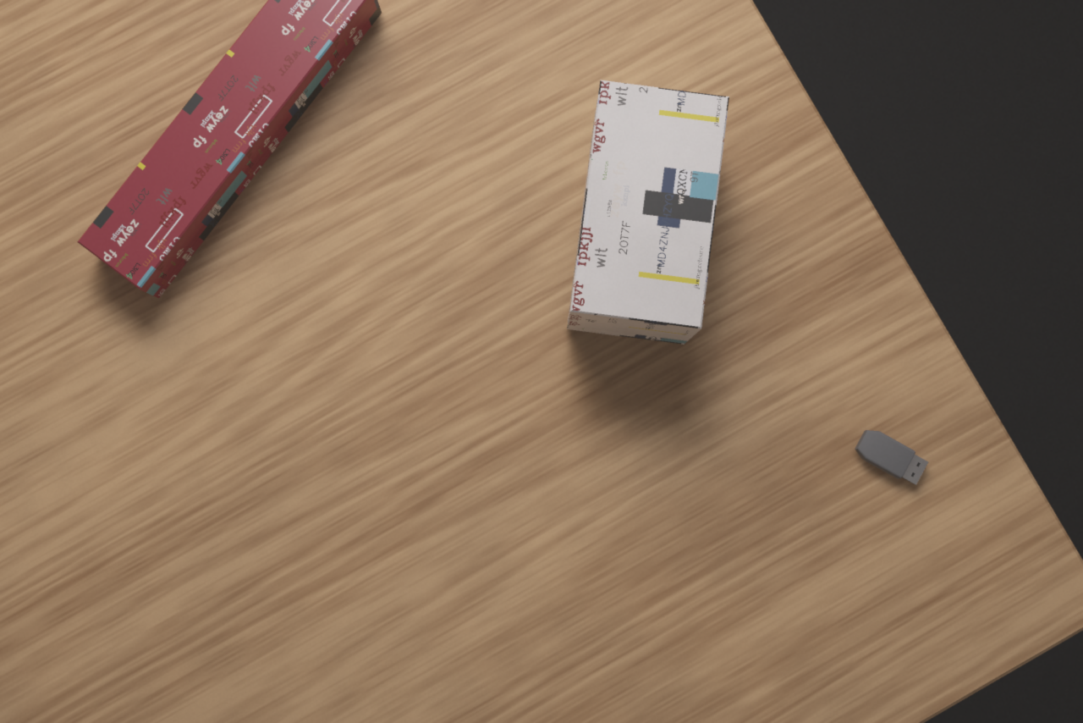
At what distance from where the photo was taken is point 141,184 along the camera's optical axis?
0.66 m

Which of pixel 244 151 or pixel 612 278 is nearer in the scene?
pixel 612 278

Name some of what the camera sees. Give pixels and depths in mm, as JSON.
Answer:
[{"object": "plug", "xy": [890, 456], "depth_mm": 678}]

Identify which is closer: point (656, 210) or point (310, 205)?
point (656, 210)

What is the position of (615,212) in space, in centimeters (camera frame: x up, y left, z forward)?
(7.3, -3.6, 62.2)

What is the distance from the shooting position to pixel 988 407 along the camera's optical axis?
69.0 cm

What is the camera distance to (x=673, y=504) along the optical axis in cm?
68.5

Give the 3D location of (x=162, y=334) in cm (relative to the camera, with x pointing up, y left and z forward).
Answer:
(1.4, 20.6, 69.3)

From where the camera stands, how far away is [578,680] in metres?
0.68

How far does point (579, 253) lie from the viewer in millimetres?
620

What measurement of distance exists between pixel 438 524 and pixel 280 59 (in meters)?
0.26

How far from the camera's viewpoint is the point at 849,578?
682 millimetres

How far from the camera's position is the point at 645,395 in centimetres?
69.0

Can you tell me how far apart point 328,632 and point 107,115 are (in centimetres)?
30.8

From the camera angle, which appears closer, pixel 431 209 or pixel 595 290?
pixel 595 290

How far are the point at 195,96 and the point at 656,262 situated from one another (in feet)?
0.85

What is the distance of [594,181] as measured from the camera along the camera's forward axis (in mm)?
623

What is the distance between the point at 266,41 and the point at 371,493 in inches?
9.66
